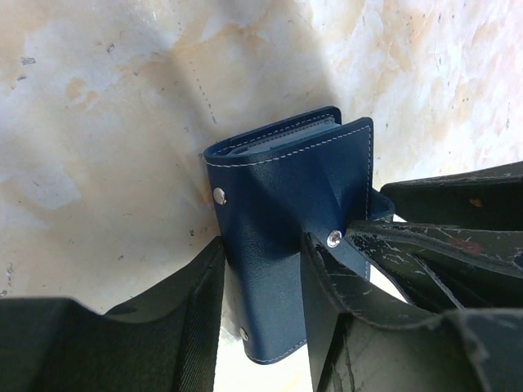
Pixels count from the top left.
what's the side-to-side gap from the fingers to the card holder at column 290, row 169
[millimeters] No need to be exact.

Something like 10 millimeters right.

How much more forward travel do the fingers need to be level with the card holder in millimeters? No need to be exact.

13 millimeters ahead.

